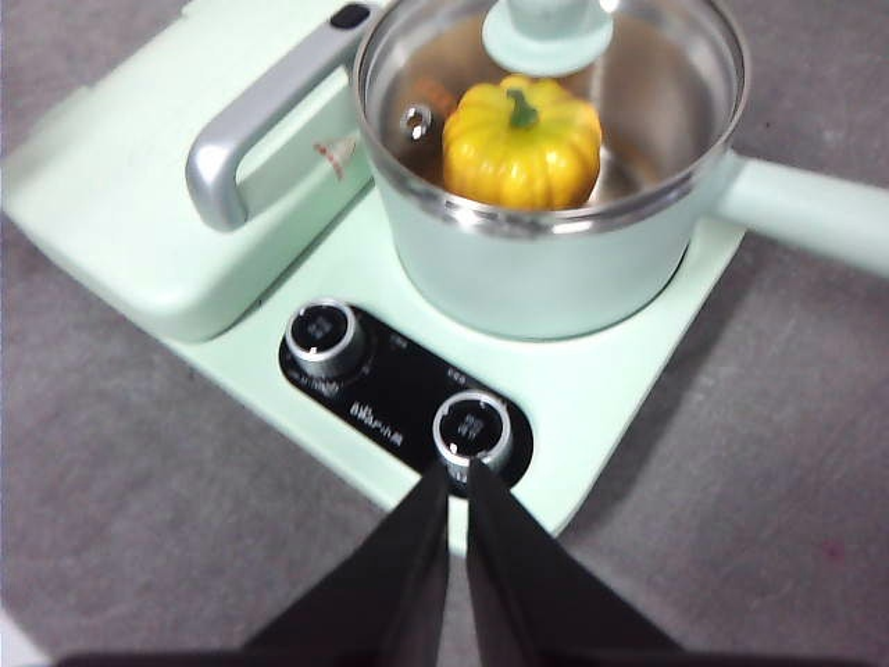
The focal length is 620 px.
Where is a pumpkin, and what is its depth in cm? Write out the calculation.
Pixel: (524, 139)
Opposite edges: (442, 138), (598, 147)
Size in the image = √((598 − 442)² + (147 − 138)²) = 156 px
Real size ≈ 7.4 cm
Distance = focal length × real size / size in the image = 620 × 7.4 / 156 = 29.4 cm
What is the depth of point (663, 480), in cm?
31.8
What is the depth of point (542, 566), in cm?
8.2
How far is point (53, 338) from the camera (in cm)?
39.1
